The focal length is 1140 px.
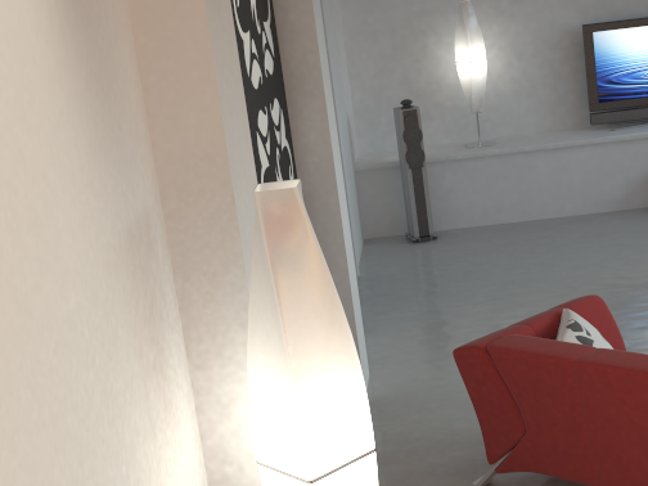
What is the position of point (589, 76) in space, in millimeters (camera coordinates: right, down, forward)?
(2286, -1434, 9646)

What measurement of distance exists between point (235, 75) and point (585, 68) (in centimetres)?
711

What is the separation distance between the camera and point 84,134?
2.53 meters

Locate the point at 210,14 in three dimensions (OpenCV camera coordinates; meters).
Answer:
(-0.30, -0.61, 3.04)

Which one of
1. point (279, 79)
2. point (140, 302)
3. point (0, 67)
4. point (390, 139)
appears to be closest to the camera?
point (0, 67)

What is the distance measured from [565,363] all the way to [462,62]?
567 centimetres

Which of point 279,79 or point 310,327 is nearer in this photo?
point 310,327

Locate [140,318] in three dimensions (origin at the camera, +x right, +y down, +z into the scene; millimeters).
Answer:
(-442, 181, 2819)

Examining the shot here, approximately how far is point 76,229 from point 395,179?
734cm

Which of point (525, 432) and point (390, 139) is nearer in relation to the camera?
point (525, 432)

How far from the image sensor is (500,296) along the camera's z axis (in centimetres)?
767

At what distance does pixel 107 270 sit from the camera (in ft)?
8.52

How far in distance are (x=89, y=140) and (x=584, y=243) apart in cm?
662

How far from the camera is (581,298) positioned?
5146mm

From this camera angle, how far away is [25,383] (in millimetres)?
2063

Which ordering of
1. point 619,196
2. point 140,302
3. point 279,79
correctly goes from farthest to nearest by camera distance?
1. point 619,196
2. point 279,79
3. point 140,302

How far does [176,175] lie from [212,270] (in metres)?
0.28

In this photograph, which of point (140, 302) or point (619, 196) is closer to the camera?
point (140, 302)

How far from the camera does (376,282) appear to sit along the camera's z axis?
8439 millimetres

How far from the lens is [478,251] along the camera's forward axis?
8.89m

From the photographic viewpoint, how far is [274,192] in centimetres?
280

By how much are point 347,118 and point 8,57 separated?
7414mm

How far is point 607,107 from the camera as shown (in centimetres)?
970
